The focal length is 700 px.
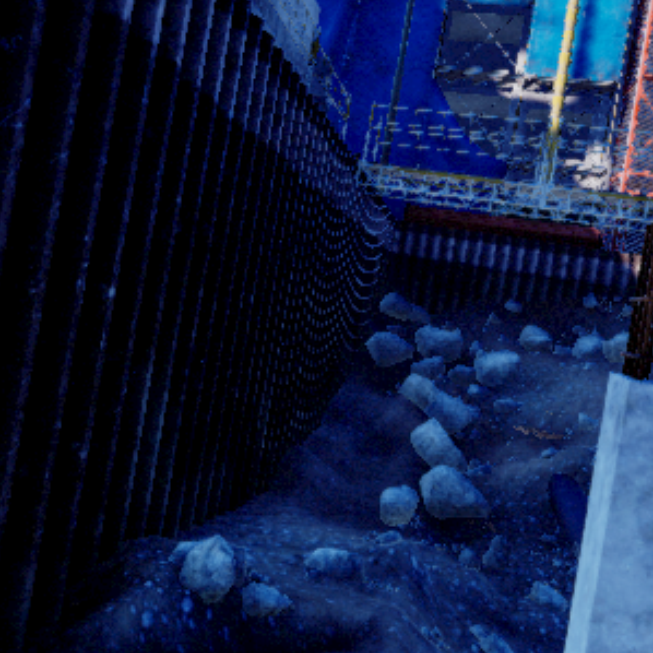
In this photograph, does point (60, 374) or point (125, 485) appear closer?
point (60, 374)

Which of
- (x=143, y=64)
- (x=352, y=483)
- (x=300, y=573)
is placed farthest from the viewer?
(x=352, y=483)

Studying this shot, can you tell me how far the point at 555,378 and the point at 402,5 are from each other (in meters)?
20.2

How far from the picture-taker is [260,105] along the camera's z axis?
8289 mm

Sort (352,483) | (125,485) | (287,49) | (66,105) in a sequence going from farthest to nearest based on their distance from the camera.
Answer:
(352,483)
(287,49)
(125,485)
(66,105)

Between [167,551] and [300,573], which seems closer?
[167,551]

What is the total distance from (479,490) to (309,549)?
7781mm

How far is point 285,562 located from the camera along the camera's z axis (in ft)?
26.3

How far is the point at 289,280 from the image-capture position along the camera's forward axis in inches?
447

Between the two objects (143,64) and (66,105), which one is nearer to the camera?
(66,105)

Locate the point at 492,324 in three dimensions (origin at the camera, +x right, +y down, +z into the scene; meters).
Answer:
(5.73, -0.19, 25.14)

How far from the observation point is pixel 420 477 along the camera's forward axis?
15.3m

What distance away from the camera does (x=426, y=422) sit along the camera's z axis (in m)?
16.5

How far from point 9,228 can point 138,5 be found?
2.20 metres

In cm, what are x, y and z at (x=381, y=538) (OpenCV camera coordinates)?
(73, 299, 1040)

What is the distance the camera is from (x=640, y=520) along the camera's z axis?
4845 mm

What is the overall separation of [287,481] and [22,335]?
8.97m

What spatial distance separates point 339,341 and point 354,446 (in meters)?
2.76

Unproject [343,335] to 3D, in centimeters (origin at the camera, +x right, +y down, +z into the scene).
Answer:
(38, 15, 1829)

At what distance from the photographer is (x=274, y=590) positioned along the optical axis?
6447 millimetres

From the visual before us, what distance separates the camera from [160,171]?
5947mm

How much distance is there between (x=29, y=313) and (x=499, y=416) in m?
16.9

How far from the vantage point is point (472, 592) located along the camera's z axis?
1091 cm
